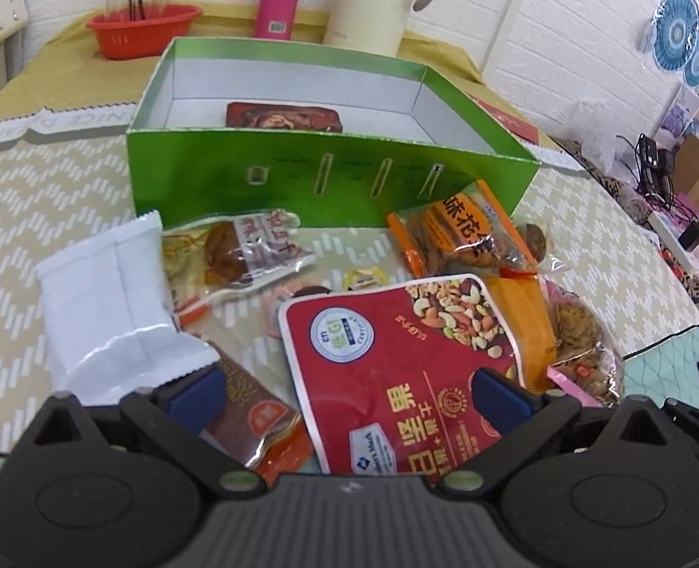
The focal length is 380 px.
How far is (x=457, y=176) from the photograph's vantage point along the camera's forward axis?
0.242m

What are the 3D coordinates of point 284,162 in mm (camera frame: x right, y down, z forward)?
(-36, -66, 199)

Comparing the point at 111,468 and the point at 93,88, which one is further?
the point at 93,88

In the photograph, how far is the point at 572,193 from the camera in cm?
41.5

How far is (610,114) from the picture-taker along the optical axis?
0.833 m

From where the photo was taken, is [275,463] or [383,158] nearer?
[275,463]

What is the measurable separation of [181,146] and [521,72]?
34.34 inches

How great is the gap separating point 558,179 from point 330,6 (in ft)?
1.628

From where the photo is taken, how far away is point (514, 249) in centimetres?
21.7

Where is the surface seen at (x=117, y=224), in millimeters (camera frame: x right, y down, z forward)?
(-146, -37, 206)

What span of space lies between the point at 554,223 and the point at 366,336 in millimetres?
274

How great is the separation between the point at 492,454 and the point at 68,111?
0.440 m

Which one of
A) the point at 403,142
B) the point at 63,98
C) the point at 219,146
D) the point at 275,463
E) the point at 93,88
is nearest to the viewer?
the point at 275,463

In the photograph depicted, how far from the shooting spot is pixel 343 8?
0.501 m

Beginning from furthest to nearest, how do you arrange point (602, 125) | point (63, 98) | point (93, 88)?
point (602, 125), point (93, 88), point (63, 98)

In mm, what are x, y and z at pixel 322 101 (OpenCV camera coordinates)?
(-29, -196, 378)

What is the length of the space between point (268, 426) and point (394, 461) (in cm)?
5.4

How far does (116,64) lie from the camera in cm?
38.1

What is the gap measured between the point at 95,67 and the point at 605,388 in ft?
2.088

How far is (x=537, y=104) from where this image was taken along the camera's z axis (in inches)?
32.53

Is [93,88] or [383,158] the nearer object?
[383,158]

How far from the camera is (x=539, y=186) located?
0.389m

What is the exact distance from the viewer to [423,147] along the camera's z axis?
0.706 feet
